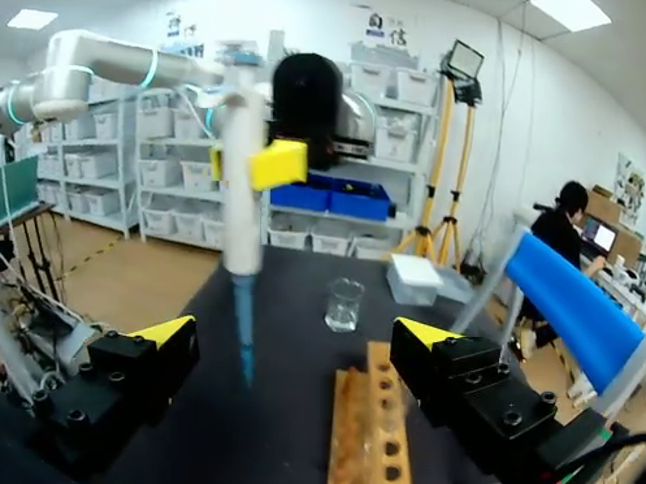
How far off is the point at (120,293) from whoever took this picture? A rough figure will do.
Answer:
148 cm
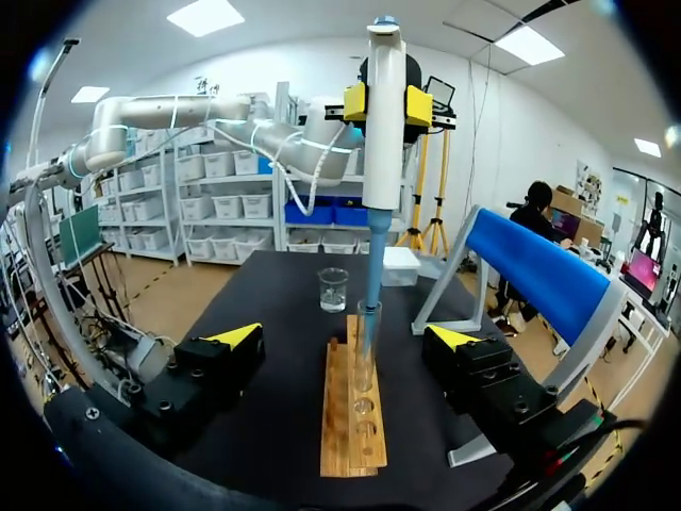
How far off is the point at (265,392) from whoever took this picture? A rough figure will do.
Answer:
28 cm
